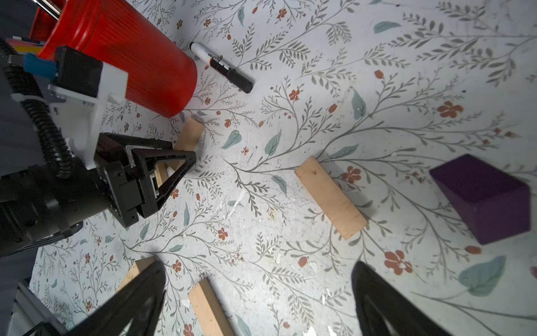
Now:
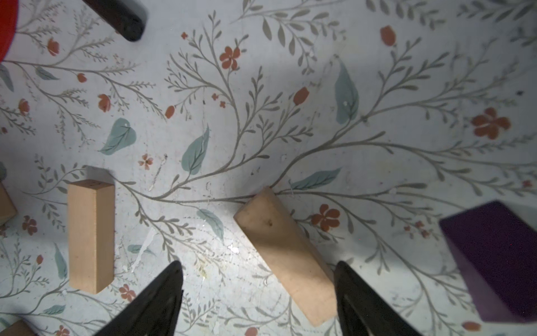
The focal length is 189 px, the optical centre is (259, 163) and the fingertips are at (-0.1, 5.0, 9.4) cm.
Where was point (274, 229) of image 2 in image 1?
[318, 176]
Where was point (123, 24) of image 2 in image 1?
[245, 86]
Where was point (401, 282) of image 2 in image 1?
[409, 216]
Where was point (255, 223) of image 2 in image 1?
[306, 174]
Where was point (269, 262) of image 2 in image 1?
[315, 197]
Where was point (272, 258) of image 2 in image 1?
[316, 195]
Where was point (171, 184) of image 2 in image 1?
[257, 162]
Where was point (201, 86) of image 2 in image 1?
[278, 109]
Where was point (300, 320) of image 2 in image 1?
[338, 249]
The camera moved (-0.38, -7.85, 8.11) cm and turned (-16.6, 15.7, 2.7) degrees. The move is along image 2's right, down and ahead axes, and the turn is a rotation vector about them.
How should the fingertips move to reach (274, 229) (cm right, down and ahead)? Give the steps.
Same point in image 1: (318, 176)
Lens distortion: small
Corrected for the turn = (318, 176) rotated by (16.6, -15.7, -2.7) degrees = (264, 119)
Parallax in y = 119 − 229 = -110 px
Pixels from centre = 119 − 163 = -44 px
Depth = (focal length × move down − pixels from centre × move ahead) / parallax = (189 × (-7.85) − (-44) × 8.11) / (-110) = (-1483.65 − (-356.84)) / (-110) = -1126.81 / (-110) = 10.2 cm
Right of the camera ≈ 0.9 cm
Down from the camera ≈ 3.3 cm
From the fingertips = (right, down, depth) − fingertips = (0.9, 3.3, 10.2) − (-0.1, 5.0, 9.4) = (1.0, -1.7, 0.8) cm
Between the fingers? maybe
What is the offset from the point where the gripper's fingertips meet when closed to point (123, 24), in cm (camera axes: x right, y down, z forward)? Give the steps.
Same point in image 1: (245, 86)
Lens distortion: small
Corrected for the turn = (245, 86) rotated by (16.6, -15.7, -2.7) degrees = (175, 4)
Parallax in x = 175 − 123 = 52 px
Pixels from centre = 175 − 259 = -84 px
Depth = (focal length × move right − pixels from centre × move ahead) / parallax = (189 × (-0.38) − (-84) × 8.11) / 52 = (-71.82 − (-681.24)) / 52 = 609.42 / 52 = 11.7 cm
Right of the camera ≈ -8.4 cm
Down from the camera ≈ -8.1 cm
From the fingertips = (right, down, depth) − fingertips = (-8.4, -8.1, 11.7) − (-0.1, 5.0, 9.4) = (-8.3, -13.1, 2.3) cm
Between the fingers? no
